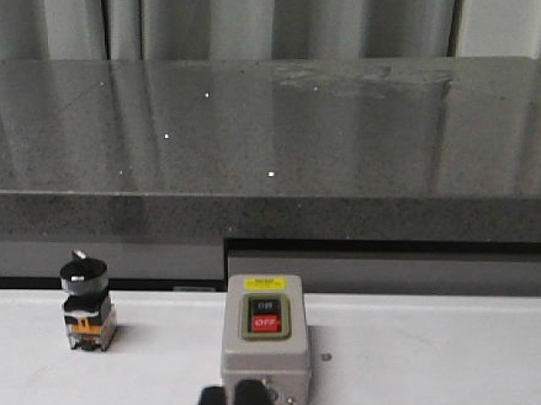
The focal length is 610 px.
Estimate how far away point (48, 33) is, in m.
1.039
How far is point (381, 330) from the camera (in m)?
0.481
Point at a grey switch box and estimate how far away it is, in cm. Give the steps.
Pixel: (264, 339)
Edges: (223, 342), (308, 342)
Apparent span = 308 - 223 = 85 px
Physical span ≈ 5.5 cm
Depth = focal length * physical span / apparent span = 610 * 5.5 / 85 = 39.5 cm
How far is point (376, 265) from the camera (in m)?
0.524
